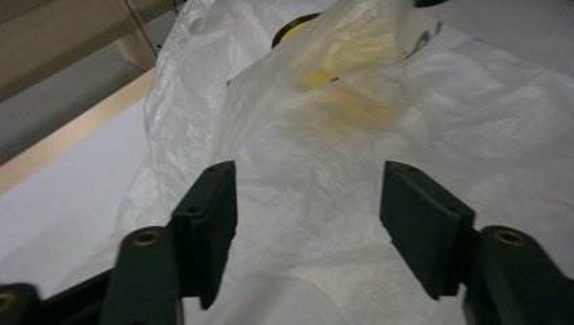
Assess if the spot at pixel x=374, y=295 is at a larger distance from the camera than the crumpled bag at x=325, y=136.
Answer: No.
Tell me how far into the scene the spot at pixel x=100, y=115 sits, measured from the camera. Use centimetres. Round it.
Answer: 41cm.
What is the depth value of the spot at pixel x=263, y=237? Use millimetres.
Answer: 224mm.
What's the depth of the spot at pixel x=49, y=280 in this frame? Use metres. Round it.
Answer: 0.24m.
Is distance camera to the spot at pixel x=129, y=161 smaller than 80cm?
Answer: Yes.
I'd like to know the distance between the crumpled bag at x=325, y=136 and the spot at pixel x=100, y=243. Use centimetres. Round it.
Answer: 22cm.
